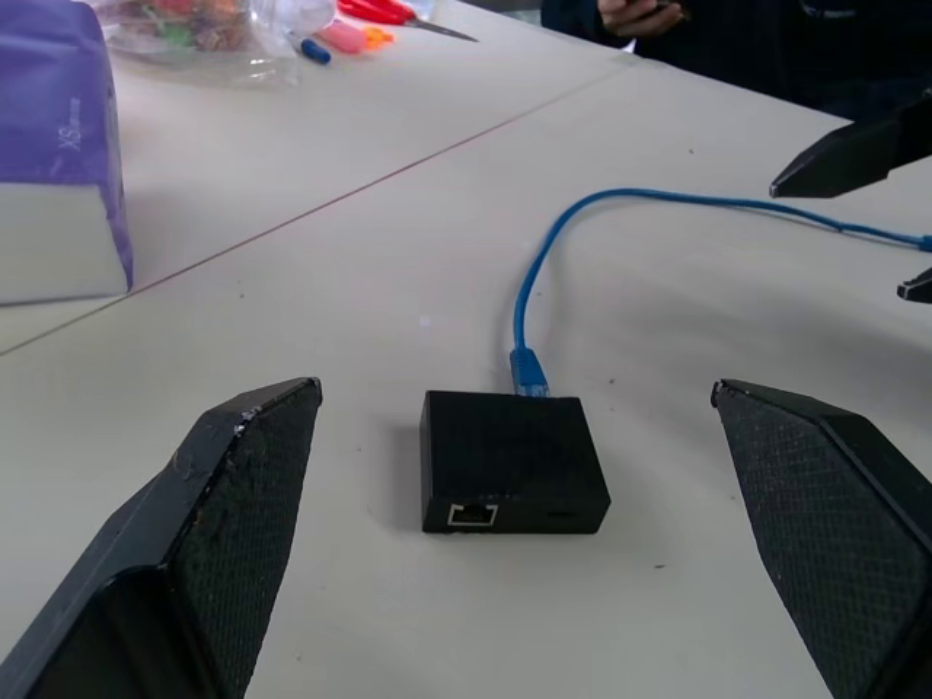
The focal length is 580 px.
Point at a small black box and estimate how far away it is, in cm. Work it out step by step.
Location: (510, 462)
Edge pixels: (421, 462), (597, 462)
Apparent size = 597 - 421 = 176 px
True size ≈ 5.2 cm
Depth = focal length × true size / apparent size = 580 × 5.2 / 176 = 17.1 cm
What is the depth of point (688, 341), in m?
0.25
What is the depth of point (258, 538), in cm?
7.3
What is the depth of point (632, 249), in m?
0.30
